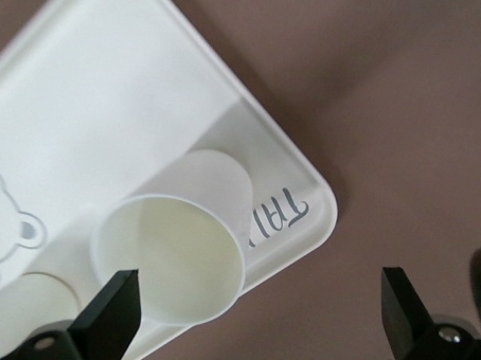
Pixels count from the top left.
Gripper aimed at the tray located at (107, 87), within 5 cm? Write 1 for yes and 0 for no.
0
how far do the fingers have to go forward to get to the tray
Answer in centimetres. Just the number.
10.5
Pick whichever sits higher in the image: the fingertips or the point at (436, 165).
the point at (436, 165)
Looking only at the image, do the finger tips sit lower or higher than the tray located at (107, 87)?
lower
